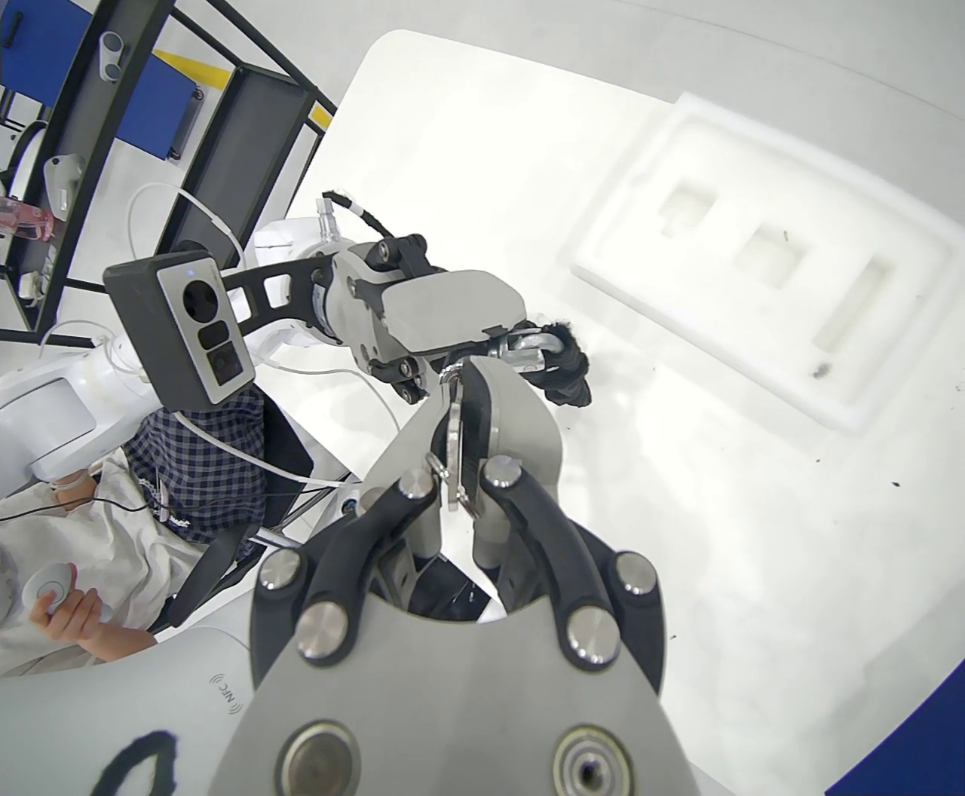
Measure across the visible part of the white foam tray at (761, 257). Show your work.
True span ≈ 21.5 cm
Opposite edges: (715, 355), (835, 157)
Apparent span = √((835 - 715)² + (355 - 157)²) = 232 px
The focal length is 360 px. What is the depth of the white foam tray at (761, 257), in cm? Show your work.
Distance = focal length · true span / apparent span = 360 · 21.5 / 232 = 33.4 cm
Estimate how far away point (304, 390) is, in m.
0.565
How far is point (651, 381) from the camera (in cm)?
39.2
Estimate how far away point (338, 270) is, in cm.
20.9
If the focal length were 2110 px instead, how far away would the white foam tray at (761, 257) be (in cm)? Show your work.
Distance = focal length · true span / apparent span = 2110 · 21.5 / 232 = 195.5 cm
